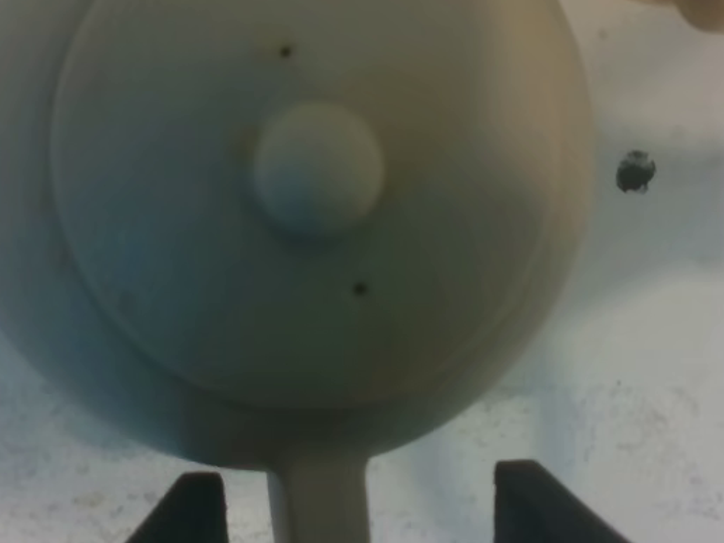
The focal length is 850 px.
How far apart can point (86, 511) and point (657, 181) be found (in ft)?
0.422

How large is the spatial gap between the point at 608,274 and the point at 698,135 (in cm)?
3.4

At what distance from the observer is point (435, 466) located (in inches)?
6.73

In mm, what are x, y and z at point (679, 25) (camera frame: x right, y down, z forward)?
(64, -49, 175)

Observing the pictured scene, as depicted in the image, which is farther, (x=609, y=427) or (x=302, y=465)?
(x=609, y=427)

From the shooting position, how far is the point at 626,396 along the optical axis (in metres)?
0.179

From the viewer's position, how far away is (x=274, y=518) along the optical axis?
0.165 meters

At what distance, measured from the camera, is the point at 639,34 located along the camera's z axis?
0.173 meters

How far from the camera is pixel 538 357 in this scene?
174mm

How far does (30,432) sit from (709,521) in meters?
0.140

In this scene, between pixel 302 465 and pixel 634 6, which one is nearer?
pixel 302 465

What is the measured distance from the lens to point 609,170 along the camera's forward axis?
0.174m

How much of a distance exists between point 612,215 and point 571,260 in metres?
0.017

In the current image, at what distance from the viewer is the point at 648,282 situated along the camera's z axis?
7.02 inches

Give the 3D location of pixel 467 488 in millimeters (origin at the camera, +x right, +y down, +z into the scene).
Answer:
(21, 44, 173)

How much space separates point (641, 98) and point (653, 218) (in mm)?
24

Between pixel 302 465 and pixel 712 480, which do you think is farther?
pixel 712 480

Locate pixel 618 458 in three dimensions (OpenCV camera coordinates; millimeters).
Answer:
(53, 39, 180)

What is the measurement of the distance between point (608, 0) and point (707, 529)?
0.113 metres

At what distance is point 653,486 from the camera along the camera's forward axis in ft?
0.598

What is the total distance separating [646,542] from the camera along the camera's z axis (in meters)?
0.183
